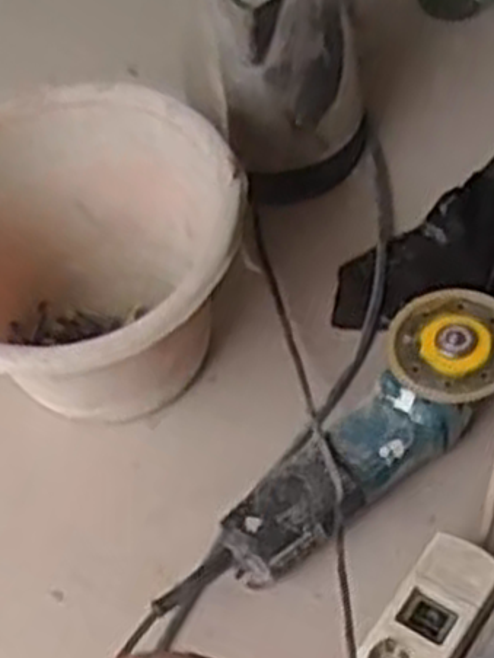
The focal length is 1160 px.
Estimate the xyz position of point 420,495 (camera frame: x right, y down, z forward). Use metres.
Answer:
(0.129, 0.124, 0.855)

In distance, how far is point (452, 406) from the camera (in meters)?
0.82

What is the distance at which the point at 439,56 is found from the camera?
117.1 centimetres

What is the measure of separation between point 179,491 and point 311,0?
0.39 metres

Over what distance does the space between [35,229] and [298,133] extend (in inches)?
9.16

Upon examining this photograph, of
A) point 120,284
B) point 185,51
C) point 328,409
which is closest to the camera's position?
point 328,409

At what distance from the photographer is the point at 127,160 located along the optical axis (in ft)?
3.05

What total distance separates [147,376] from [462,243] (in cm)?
29.2

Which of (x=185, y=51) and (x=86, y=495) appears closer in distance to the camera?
(x=86, y=495)

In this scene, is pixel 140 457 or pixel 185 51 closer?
pixel 140 457

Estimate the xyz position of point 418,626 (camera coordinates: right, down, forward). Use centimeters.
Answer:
(11.3, 19.8, 75.0)

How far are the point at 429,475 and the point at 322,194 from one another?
0.29 meters

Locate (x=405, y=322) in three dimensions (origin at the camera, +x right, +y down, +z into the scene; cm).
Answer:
(11.7, -0.5, 85.9)

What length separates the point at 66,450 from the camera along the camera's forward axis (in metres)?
0.91

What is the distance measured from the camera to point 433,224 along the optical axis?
1.01m

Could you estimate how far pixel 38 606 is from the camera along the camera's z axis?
2.739 feet

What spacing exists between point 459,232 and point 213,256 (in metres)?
0.30

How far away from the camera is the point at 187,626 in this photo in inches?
31.76

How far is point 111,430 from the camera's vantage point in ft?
3.01

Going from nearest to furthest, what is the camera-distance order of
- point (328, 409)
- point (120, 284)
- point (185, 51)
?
point (328, 409), point (120, 284), point (185, 51)

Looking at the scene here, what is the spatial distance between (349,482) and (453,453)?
0.292 ft

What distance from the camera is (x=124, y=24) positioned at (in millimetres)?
1184
